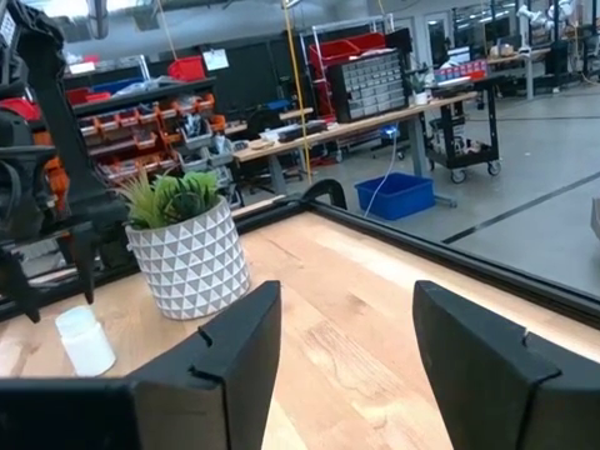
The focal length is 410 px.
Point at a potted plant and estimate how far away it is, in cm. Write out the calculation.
Pixel: (181, 226)
Edges: (163, 175), (206, 314)
Apparent size = √((206 - 163)² + (314 - 175)²) = 145 px
True size ≈ 17.8 cm
Distance from the camera = focal length × true size / apparent size = 410 × 17.8 / 145 = 50.3 cm
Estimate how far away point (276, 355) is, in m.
0.098
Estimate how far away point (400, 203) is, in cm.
279.0
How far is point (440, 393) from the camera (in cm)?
8.8
